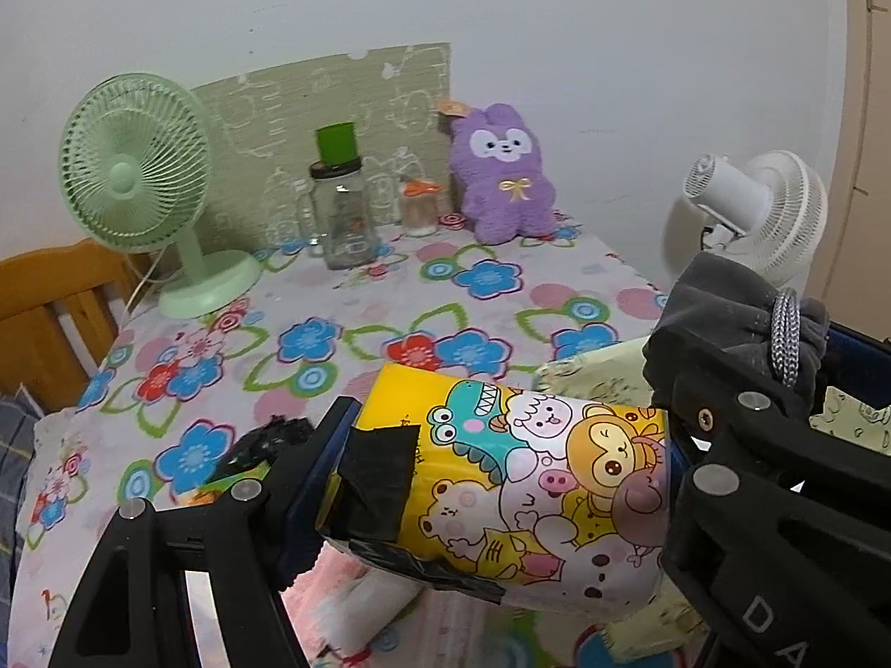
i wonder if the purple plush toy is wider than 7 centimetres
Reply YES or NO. YES.
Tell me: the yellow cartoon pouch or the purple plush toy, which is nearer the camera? The yellow cartoon pouch.
